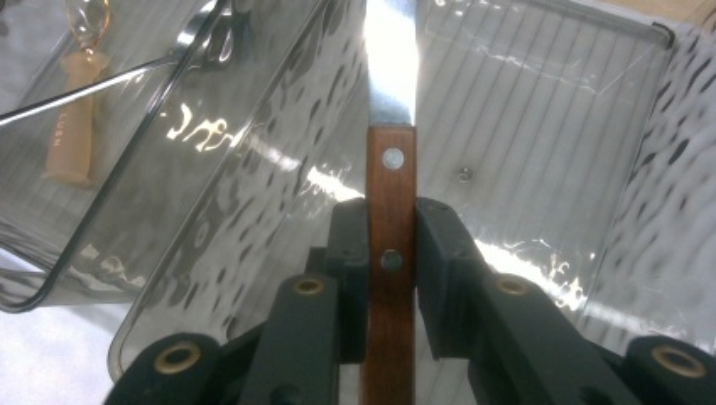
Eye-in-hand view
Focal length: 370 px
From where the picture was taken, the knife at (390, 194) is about 8.3 cm away.
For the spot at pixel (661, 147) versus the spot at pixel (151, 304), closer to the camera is the spot at pixel (151, 304).
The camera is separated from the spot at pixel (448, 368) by 16.9 cm.
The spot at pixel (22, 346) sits 18.6 cm from the camera.
